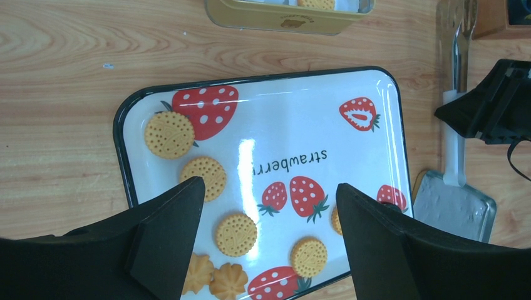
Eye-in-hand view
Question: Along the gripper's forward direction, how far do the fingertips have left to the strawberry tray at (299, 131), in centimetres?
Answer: 15.3

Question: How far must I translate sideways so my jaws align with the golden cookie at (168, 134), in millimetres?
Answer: 103 to the left

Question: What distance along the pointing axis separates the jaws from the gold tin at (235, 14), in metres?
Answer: 0.205

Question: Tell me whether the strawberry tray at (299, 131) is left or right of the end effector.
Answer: right

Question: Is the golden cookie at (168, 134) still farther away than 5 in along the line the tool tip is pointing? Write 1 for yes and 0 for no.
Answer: 0

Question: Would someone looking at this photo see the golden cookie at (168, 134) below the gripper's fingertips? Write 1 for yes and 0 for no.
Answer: 0

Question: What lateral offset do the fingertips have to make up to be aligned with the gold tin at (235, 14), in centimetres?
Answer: 4.0 to the left

